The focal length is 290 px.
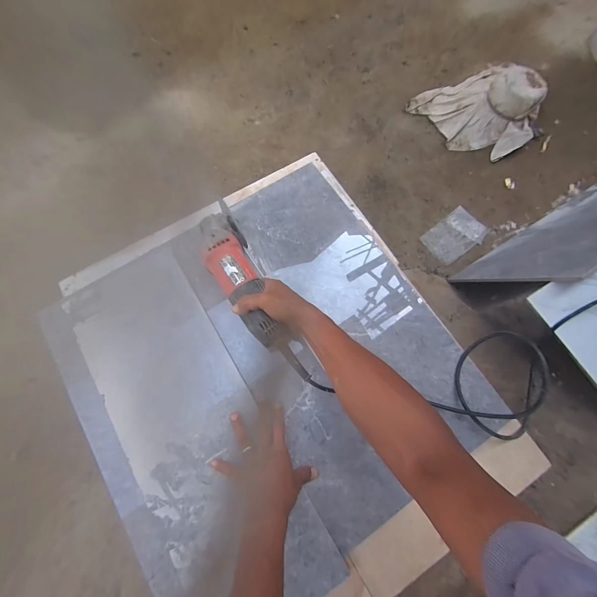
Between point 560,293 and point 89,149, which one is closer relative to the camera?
point 560,293

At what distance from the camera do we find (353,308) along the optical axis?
52.2cm

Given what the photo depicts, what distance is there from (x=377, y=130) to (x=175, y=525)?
3.540 ft

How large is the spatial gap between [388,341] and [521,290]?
40.0cm

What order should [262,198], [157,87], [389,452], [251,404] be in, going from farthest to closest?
[157,87] > [262,198] > [251,404] > [389,452]

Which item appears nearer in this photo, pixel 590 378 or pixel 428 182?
pixel 590 378

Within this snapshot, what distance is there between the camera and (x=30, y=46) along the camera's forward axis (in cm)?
97.2

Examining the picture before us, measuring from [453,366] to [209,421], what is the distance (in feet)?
1.375

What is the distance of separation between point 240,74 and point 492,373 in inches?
44.97

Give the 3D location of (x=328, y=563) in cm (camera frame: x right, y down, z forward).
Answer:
(4.3, 37.9, 41.1)

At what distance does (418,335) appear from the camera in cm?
51.0

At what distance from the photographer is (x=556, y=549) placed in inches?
7.40

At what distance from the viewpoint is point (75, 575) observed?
53.1 centimetres

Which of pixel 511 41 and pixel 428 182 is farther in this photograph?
pixel 511 41

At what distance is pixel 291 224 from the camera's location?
0.568m

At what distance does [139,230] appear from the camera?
820 millimetres

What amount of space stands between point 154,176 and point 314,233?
0.587m

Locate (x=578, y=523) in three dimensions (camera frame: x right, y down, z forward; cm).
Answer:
(42.7, 34.4, 43.8)

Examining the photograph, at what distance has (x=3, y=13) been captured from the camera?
1010mm

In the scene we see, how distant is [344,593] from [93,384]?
49.6 cm

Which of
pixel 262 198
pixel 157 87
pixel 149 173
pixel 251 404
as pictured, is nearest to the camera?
pixel 251 404

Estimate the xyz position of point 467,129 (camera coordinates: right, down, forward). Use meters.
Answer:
(0.517, -0.517, 0.880)

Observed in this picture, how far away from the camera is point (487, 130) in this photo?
869 millimetres
